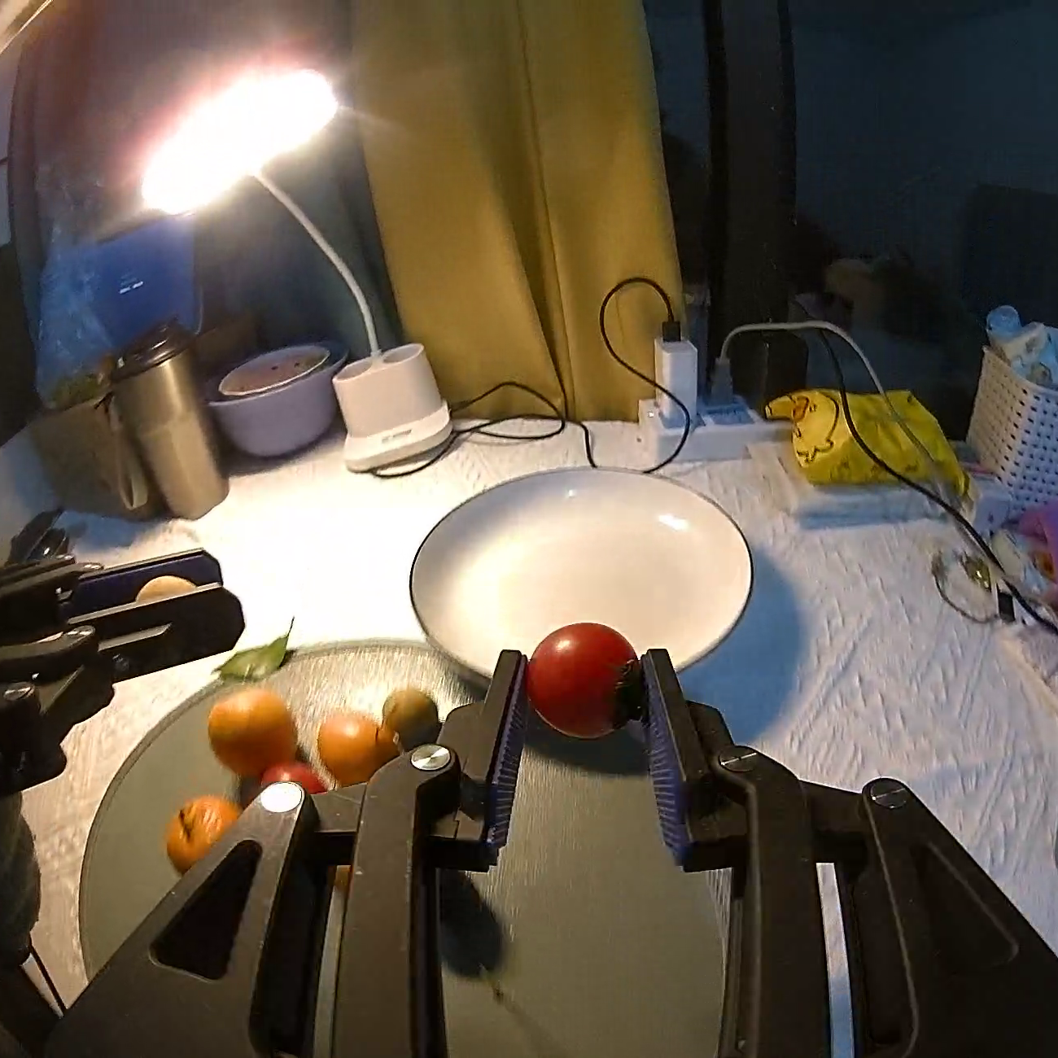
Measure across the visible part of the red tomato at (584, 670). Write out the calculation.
Real size ≈ 2.8 cm
Edge pixels: (584, 622), (584, 739)
Apparent size = 739 − 622 = 117 px
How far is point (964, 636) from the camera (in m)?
0.220
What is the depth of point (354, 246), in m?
0.362
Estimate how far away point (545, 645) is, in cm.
11.6
